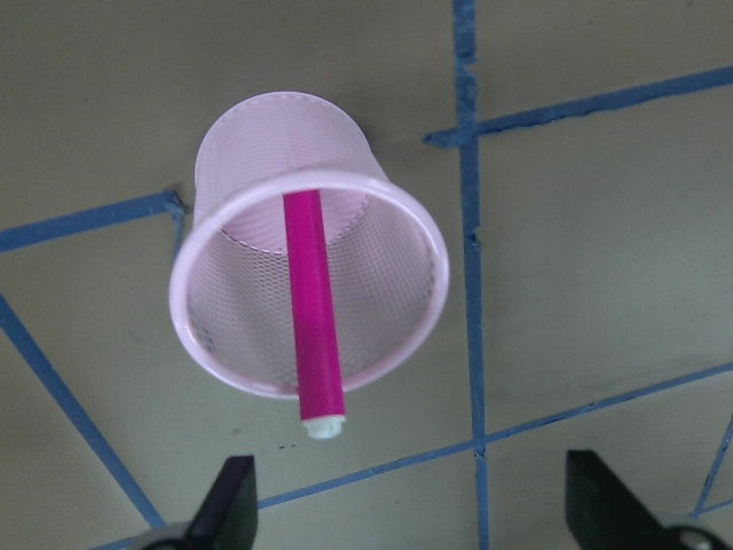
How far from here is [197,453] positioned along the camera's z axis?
0.342 metres

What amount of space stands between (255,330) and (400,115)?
0.117 m

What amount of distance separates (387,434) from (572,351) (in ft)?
0.460

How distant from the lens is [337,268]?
0.806 feet

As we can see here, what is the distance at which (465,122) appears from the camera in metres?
0.254

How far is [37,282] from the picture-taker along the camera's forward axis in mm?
252

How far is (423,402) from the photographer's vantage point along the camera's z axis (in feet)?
1.193

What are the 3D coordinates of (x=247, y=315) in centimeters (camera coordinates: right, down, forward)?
(-4.9, 1.6, 21.4)

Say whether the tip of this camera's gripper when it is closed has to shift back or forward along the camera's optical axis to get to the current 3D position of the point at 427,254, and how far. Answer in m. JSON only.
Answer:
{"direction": "forward", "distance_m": 0.020}

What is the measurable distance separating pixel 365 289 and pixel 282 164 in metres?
0.080

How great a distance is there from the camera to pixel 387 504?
0.424 m

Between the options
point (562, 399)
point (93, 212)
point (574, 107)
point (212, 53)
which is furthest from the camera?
point (562, 399)

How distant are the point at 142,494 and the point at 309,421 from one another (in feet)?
0.775

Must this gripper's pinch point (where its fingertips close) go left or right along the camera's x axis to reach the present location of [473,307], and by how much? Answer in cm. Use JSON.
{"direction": "right", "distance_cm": 5.2}

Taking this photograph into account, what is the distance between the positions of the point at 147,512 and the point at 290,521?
0.105 meters

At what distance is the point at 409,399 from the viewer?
35.8cm

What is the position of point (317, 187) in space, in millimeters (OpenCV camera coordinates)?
(-14, -25, 149)

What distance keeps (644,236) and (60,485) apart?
0.391 m

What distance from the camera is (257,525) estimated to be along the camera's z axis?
11.3 cm

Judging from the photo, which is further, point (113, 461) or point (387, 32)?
point (113, 461)

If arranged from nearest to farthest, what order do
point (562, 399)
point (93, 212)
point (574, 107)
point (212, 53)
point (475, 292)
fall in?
1. point (212, 53)
2. point (93, 212)
3. point (574, 107)
4. point (475, 292)
5. point (562, 399)

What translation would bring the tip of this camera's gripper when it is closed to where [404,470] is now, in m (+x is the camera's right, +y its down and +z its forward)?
(0.015, 0.090, 0.243)

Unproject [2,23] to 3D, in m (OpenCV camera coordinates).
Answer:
(-0.133, -0.091, 0.191)

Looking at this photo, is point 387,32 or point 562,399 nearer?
point 387,32

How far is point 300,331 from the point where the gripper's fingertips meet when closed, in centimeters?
6.0

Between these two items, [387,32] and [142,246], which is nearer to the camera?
[387,32]

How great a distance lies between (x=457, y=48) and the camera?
23.3cm
